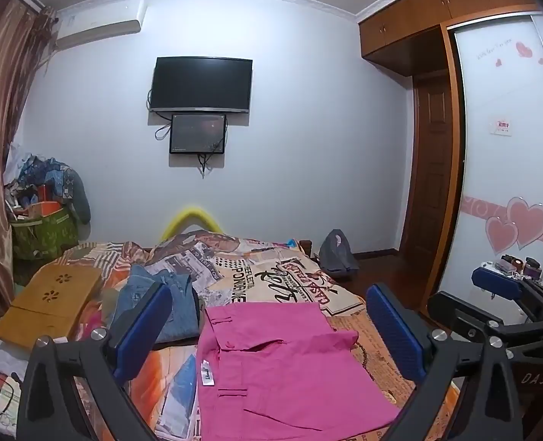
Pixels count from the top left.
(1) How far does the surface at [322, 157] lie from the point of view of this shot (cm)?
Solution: The surface at [322, 157] sits about 187.7 cm away.
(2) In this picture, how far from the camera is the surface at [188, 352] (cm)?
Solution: Estimated at 43.1 cm.
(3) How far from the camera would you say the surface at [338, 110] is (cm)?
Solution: Its depth is about 180.8 cm.
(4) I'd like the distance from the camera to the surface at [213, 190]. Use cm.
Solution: It's about 169.7 cm away.
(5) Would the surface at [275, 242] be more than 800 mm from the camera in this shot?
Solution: Yes.
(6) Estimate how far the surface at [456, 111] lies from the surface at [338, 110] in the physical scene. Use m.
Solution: Approximately 1.049 m.
